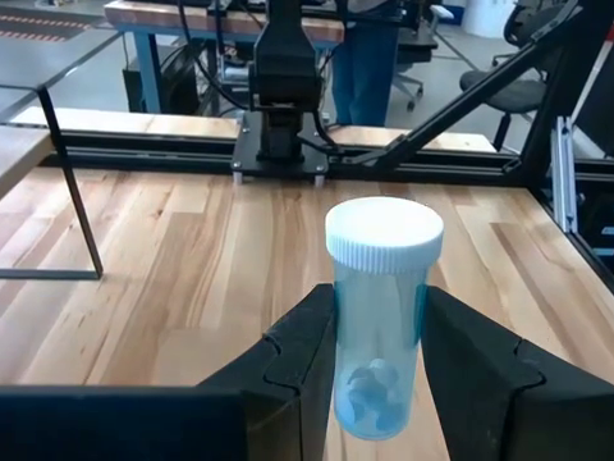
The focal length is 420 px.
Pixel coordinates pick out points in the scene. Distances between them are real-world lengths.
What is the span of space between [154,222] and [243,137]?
189 millimetres

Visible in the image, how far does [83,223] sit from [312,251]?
213mm

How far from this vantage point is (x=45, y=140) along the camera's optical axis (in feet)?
1.026

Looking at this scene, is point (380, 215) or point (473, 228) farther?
point (473, 228)

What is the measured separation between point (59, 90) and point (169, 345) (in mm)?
3076

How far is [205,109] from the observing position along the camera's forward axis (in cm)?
239.3

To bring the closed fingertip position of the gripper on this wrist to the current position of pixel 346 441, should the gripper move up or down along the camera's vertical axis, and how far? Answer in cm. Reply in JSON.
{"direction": "down", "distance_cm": 12.7}

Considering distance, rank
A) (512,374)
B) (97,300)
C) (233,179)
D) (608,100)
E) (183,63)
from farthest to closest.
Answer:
(608,100), (183,63), (233,179), (97,300), (512,374)

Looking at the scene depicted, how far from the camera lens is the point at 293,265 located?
0.429 meters

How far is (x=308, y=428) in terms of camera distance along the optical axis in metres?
0.062

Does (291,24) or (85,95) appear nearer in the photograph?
(291,24)

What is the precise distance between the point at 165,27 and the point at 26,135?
1258 mm

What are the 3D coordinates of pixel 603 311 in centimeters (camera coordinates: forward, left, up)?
(39.1, -30.1, -8.3)

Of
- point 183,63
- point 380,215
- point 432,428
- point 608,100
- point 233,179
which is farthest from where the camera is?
point 608,100

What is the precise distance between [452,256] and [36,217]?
0.458 meters

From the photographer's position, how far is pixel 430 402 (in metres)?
0.310

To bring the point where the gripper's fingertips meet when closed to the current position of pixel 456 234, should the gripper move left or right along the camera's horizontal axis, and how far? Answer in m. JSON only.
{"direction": "right", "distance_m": 0.159}

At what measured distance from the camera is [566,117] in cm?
51.0

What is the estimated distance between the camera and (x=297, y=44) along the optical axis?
486 mm

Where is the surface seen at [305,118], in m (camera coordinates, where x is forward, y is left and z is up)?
(0.563, 0.001, 0.151)

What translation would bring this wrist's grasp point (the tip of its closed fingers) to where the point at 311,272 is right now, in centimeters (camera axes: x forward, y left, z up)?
(31.5, 1.5, -2.2)

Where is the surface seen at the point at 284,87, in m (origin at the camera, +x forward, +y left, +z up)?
(0.498, 0.026, 0.170)

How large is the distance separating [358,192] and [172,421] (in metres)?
0.524

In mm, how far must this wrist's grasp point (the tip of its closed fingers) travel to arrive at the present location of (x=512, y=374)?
49

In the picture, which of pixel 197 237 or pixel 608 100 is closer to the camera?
pixel 197 237

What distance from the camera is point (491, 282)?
420mm

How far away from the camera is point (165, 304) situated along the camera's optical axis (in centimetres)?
38.2
